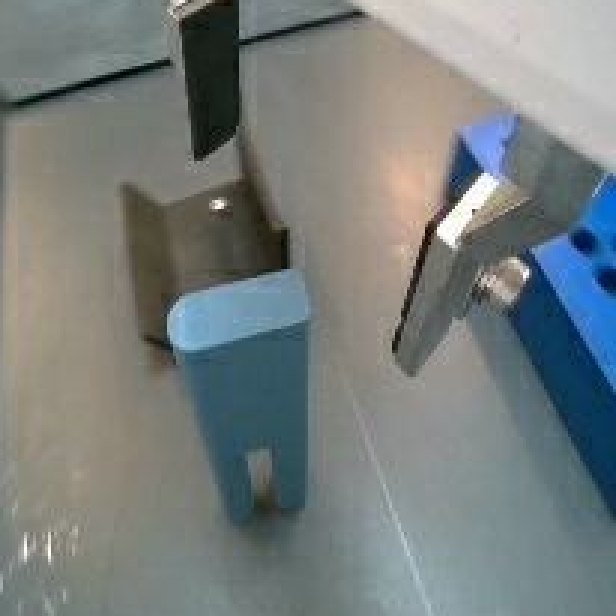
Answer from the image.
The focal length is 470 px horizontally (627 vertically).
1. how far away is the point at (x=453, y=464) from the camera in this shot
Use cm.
Somewhere near 30.6 cm.
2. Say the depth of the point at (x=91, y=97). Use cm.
Estimated at 48.0 cm.
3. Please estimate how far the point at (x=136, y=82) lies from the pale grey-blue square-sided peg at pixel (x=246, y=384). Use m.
That's roughly 0.400 m.
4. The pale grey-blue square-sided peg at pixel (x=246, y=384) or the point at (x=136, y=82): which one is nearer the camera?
The pale grey-blue square-sided peg at pixel (x=246, y=384) sits closer.
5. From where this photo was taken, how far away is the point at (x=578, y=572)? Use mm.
The depth is 278 mm.
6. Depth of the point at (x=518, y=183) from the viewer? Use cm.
Approximately 9.5 cm.
